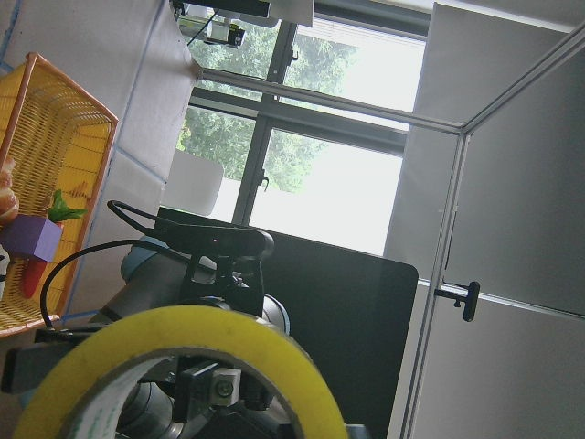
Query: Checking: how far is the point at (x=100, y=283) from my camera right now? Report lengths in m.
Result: 1.075
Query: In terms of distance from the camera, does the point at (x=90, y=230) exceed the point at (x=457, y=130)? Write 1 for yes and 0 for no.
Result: 0
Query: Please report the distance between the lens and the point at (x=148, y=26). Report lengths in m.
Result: 1.016
